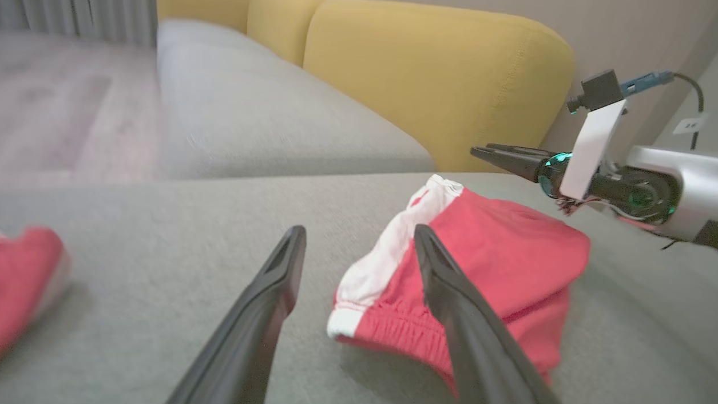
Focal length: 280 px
Prompt: Is point (351,88) farther from the camera than point (348,122)? True or false?
Response: true

Prompt: Depth-wise, which is further back, point (91,110) or point (245,213)?
Response: The more distant is point (91,110).

Prompt: Does point (338,15) appear closer to the camera than point (285,351) in this picture? True or false?
Response: false

Prompt: please estimate depth for point (518,122)
Response: Estimated at 67.5 cm.

